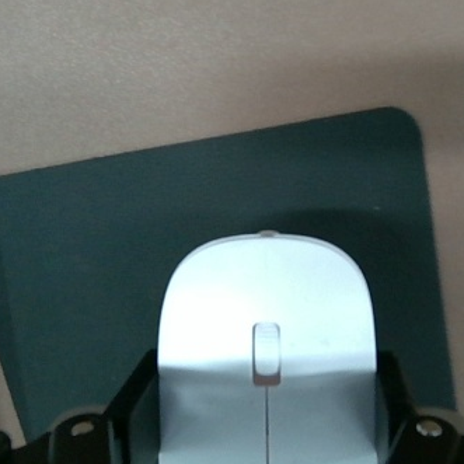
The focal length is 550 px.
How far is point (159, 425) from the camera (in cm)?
14.4
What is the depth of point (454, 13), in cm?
17.0
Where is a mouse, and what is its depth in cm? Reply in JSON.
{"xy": [268, 374], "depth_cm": 13.5}
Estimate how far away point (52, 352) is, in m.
0.196
